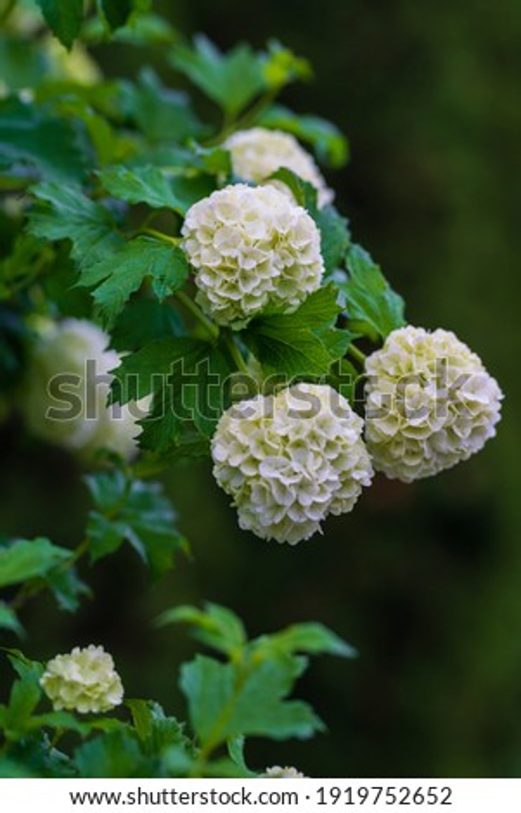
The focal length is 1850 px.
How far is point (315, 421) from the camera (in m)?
0.84
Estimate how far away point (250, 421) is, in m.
0.84
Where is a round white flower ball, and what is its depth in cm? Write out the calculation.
Pixel: (291, 460)
Edge pixels: (234, 504), (353, 412)
Size in pixels = √((353 − 234)² + (504 − 412)²) = 150 px
True size ≈ 6.8 cm
Distance from the camera = focal length × true size ÷ size in pixels = 1850 × 6.8 ÷ 150 = 83.9 cm
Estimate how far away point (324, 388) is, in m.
0.86
